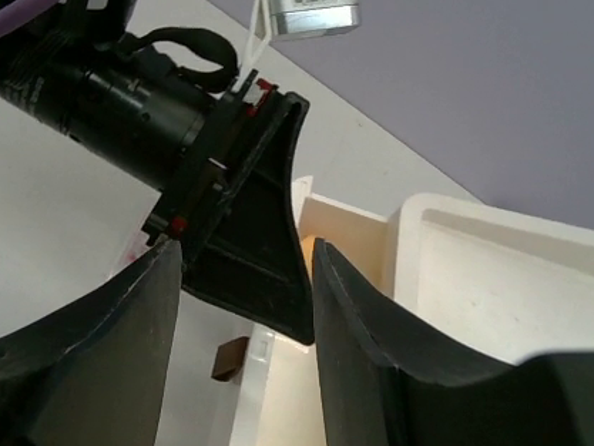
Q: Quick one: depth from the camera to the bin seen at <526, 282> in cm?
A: ~39.8 centimetres
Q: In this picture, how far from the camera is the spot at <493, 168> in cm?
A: ~74.6 centimetres
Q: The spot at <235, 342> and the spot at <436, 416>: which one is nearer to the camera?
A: the spot at <436, 416>
